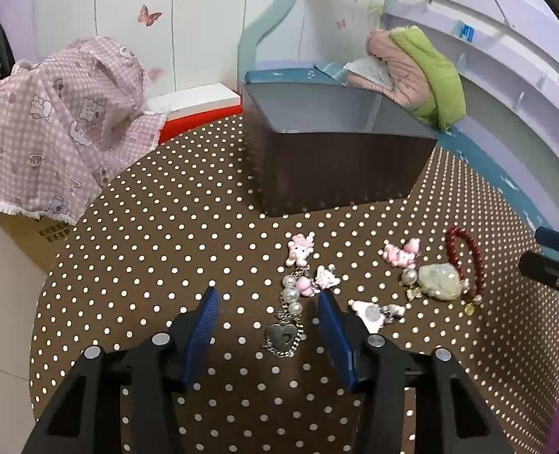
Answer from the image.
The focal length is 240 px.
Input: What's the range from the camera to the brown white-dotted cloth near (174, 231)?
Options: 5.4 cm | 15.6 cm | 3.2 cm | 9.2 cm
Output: 15.6 cm
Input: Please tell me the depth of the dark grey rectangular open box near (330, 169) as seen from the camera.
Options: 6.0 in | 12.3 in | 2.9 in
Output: 6.0 in
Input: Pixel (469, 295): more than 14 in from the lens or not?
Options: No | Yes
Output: No
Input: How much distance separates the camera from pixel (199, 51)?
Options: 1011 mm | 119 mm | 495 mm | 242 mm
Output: 1011 mm
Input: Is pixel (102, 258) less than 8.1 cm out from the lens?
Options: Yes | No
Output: No
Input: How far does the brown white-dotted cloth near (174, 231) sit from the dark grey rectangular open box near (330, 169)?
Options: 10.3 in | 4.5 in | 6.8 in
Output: 4.5 in
